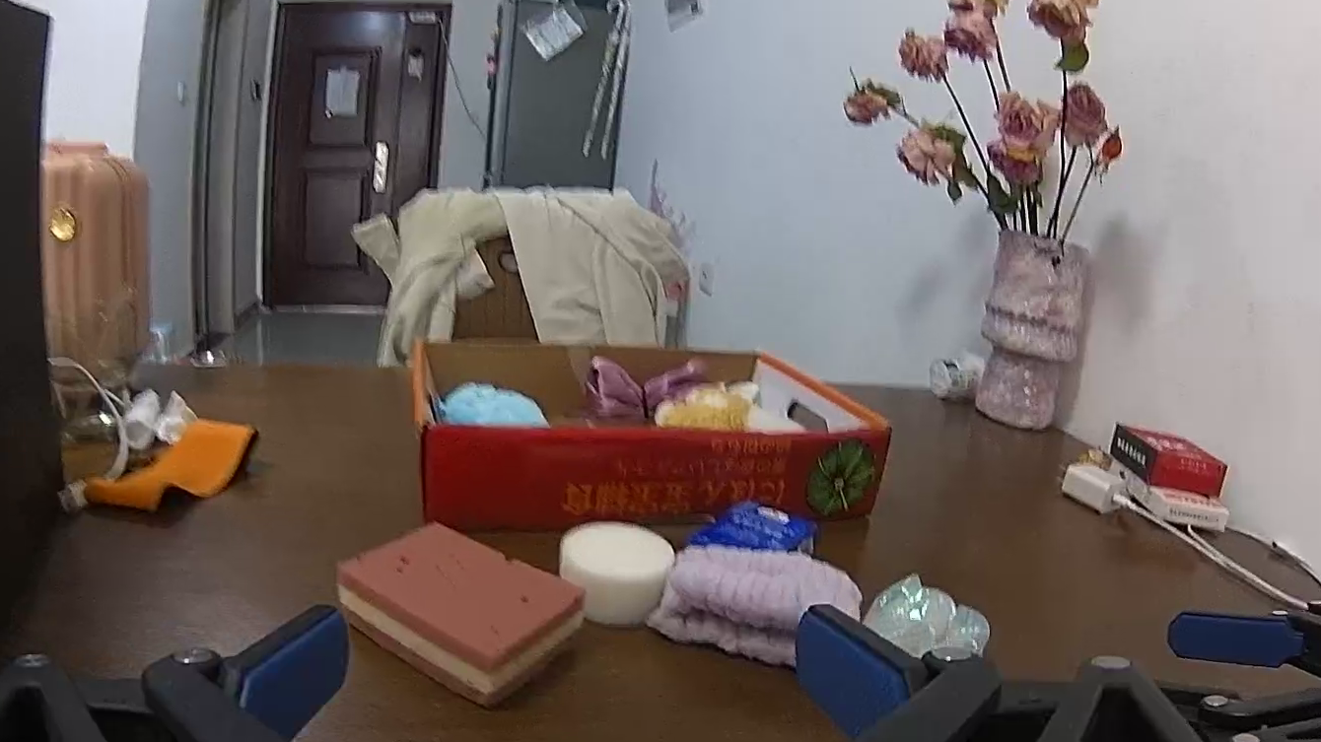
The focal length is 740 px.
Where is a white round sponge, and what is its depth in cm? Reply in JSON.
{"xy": [615, 569], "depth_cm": 35.4}
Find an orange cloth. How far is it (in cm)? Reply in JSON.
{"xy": [184, 465], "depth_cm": 46.5}
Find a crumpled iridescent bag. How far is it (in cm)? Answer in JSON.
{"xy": [929, 613], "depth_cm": 30.5}
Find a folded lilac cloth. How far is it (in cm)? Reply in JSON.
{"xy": [751, 593], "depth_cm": 32.9}
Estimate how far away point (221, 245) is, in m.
3.733
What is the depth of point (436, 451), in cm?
41.5
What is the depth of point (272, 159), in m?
4.275
